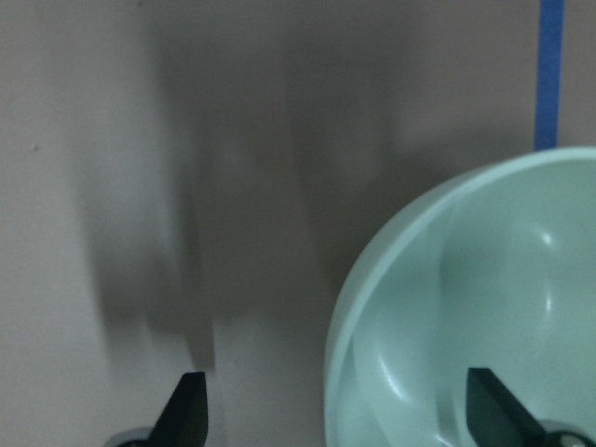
Is the separation between point (540,243) and the camera under 20 cm? Yes or no?
yes
hey which is further back, point (395,235) or point (103,365)
Tell me briefly.
Comparing how far point (395,235) and point (103,365) are from the camera, the farther is point (103,365).
What distance separates point (552,21) from the camera? Round it. Tell me briefly.
Point (552,21) sits 16 cm from the camera.
Along the viewing direction, how far away is point (296,269)? Round it. Tell me briefly.
The distance between the lens and point (296,269) is 16 cm.
How far off is point (245,159) from whoever took this picture? Round it. Tell me briefly.
The camera sees point (245,159) at a depth of 15 cm.
Depth of point (330,46) from the viewer? Round it. Tell me briefly.
The camera sees point (330,46) at a depth of 15 cm.
